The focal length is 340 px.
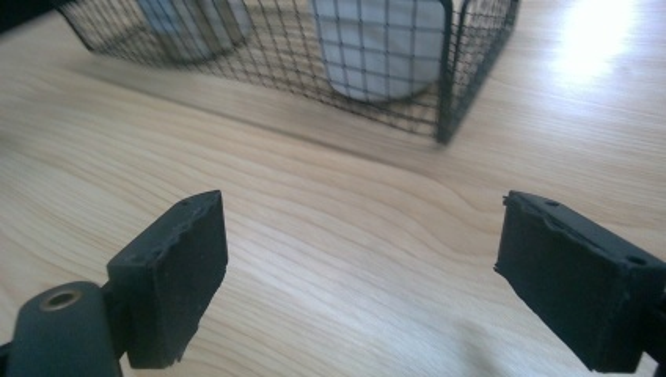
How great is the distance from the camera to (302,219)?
173mm

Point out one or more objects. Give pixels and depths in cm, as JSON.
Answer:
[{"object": "mug", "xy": [377, 47], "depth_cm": 19.1}]

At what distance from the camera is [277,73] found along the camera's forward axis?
0.893ft

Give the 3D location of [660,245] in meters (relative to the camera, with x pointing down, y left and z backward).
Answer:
(0.023, -0.130, -0.135)

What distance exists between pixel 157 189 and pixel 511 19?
0.278 meters

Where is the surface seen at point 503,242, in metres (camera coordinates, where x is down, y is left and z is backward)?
(0.015, -0.048, -0.095)

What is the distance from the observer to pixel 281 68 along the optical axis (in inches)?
10.85

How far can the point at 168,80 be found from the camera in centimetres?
29.4

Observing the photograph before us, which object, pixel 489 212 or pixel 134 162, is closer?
pixel 489 212

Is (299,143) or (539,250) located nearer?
(539,250)

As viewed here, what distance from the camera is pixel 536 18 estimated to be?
0.865ft

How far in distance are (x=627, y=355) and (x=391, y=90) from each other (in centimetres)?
17.5

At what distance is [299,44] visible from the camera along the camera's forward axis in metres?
0.296

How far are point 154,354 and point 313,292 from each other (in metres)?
0.085

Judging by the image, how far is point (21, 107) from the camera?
0.306 meters

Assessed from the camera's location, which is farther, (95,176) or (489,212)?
(95,176)

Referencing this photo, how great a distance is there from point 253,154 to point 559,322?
0.175 m

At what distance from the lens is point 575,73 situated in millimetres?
213
